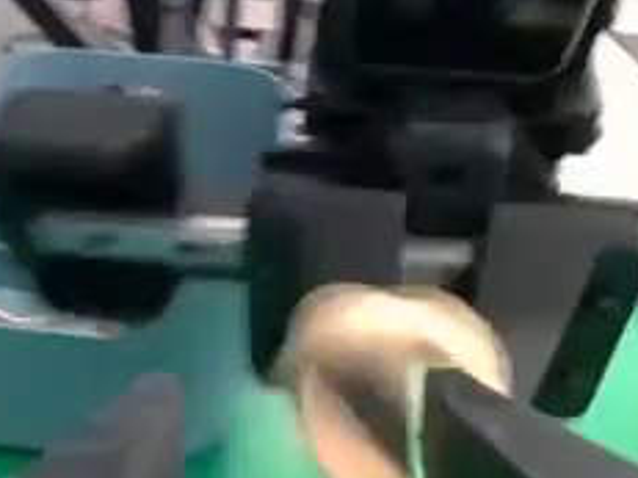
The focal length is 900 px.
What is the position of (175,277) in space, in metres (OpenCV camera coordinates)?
(-0.036, 0.010, 0.218)

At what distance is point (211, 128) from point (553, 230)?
424 mm

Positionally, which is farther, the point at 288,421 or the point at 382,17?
the point at 288,421

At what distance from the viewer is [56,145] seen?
177mm

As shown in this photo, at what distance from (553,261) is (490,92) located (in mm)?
41

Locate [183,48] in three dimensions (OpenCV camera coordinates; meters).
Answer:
(-0.302, -0.417, 1.957)

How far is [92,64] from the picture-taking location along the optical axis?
22.20 inches

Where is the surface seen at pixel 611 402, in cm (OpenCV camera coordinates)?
(15.6, 8.9, 50.6)

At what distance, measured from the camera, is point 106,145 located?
17.8 centimetres

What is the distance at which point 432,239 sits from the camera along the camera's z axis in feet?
0.627

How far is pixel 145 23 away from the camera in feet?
6.299

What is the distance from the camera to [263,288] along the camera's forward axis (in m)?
0.181

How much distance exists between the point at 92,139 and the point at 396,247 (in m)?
0.064

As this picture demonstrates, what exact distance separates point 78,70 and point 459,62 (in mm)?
423

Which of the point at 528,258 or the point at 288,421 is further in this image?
the point at 288,421

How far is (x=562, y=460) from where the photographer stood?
82 millimetres

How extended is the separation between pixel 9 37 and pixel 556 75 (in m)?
0.498

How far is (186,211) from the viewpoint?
0.660ft

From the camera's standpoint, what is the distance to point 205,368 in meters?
0.382
